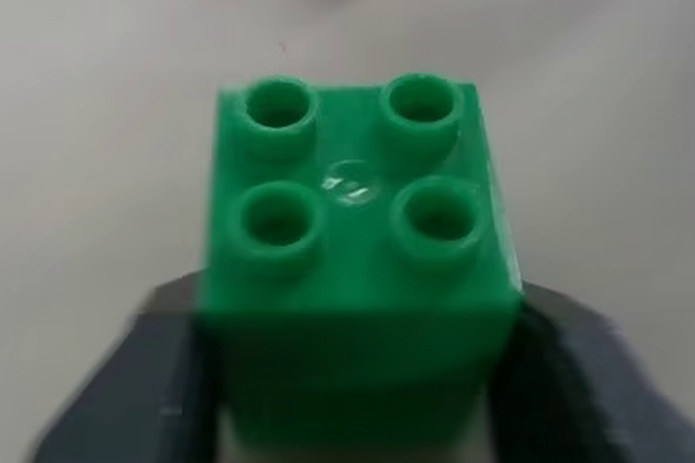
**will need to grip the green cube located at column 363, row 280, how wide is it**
Close to 0.033m.

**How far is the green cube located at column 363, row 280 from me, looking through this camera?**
0.077m from the camera.

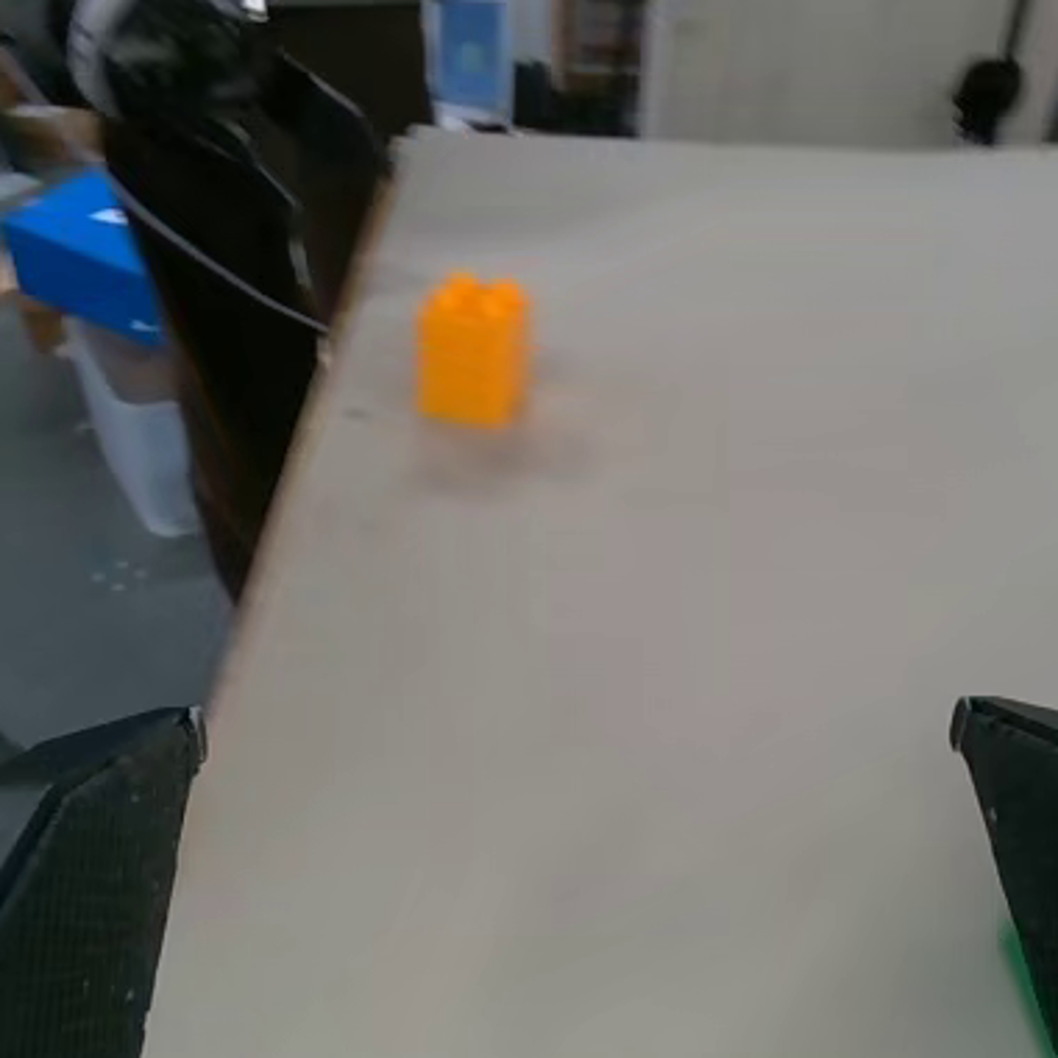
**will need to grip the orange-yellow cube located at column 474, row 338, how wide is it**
Close to 0.037m.

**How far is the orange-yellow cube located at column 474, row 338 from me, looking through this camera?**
0.363m from the camera.

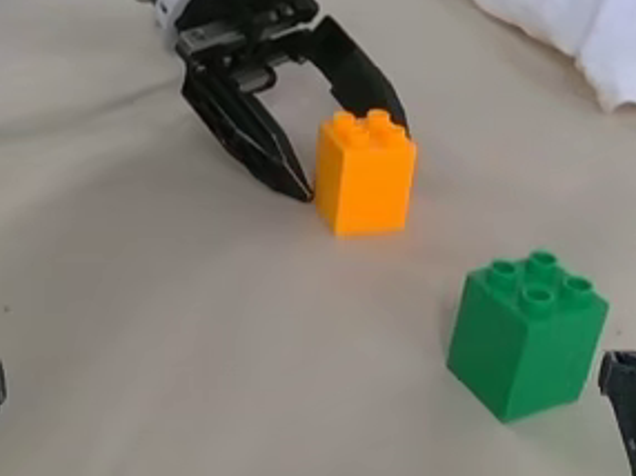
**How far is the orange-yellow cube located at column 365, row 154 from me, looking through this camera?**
0.347m from the camera.

